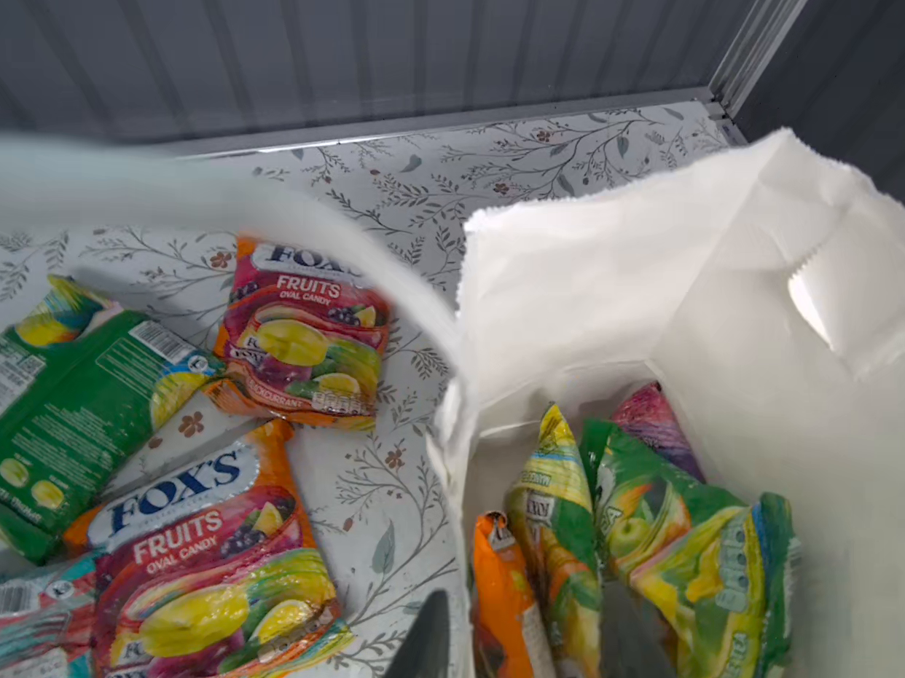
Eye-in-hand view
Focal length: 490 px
> Would pushing the green packet @ (17, 437) away from the small packet @ (303, 330) send it rightward in this image?
no
> Would sliding the small packet @ (303, 330) leftward in the image start closing the horizontal gap to the green packet @ (17, 437)?
yes
